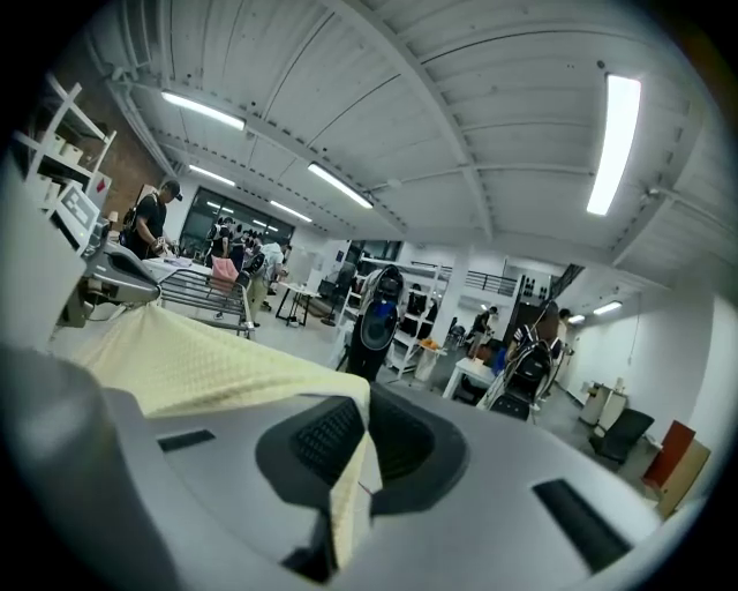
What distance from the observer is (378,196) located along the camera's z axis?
2955 mm

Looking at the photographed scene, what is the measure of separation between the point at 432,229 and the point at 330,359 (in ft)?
10.38

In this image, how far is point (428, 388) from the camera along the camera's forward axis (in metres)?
2.55

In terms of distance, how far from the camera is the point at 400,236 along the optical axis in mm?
4054

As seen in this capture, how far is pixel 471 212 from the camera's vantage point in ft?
7.87

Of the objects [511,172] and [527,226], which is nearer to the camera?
[511,172]

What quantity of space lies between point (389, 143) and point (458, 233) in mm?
2060

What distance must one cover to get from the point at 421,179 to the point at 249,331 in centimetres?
260.4

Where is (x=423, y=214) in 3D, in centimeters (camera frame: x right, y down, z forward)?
(97.1, -157.7, 304.0)

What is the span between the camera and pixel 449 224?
9.972ft

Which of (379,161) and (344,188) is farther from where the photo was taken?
(344,188)

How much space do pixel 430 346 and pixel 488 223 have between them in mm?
2046

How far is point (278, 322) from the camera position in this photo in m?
3.20

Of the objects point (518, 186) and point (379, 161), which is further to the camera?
point (379, 161)

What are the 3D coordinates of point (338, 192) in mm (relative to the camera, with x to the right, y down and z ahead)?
(-692, -2140, 3191)

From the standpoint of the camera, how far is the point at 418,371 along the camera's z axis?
2868mm

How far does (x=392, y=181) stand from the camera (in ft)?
6.42
